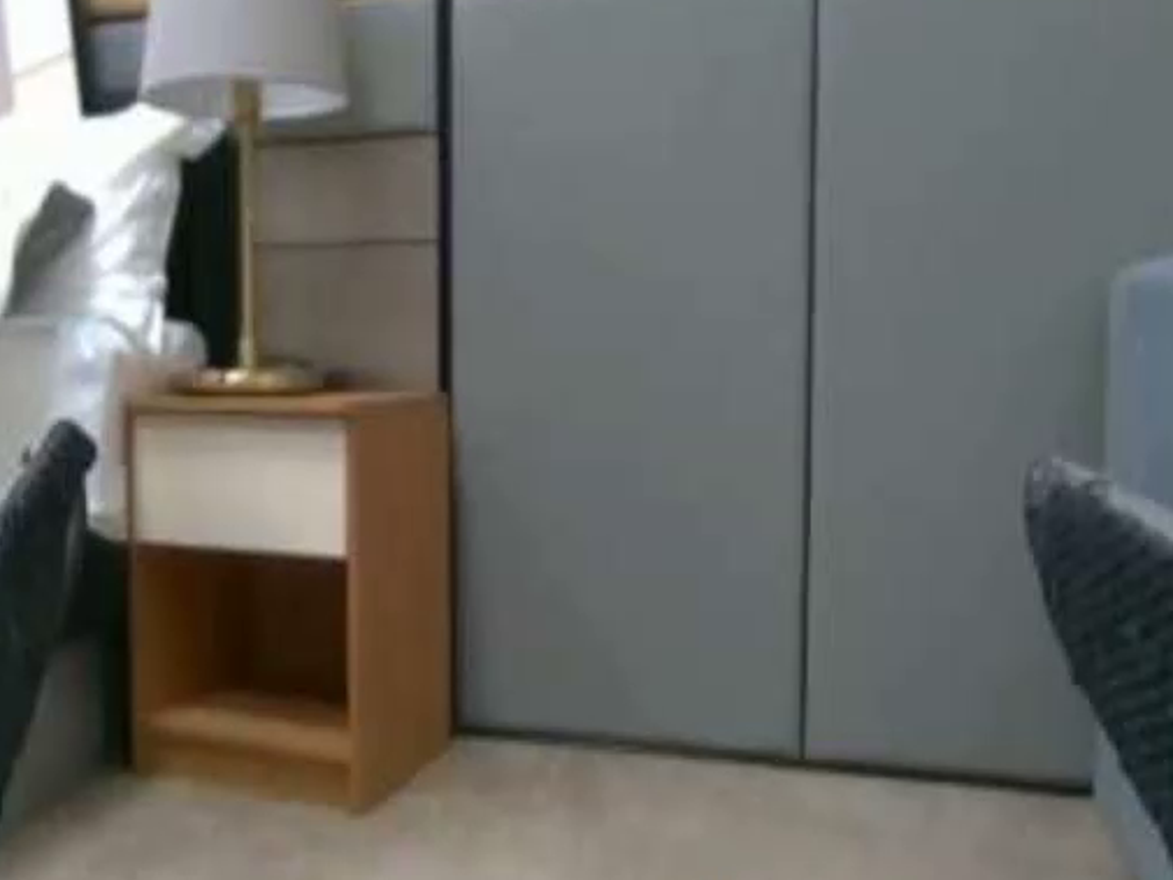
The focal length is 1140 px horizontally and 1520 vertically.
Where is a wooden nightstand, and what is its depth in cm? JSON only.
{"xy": [286, 521], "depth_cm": 152.1}
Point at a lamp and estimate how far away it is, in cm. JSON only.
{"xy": [240, 45], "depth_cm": 154.8}
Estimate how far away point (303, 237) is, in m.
1.832
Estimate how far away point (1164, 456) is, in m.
1.340
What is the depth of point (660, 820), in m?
1.479
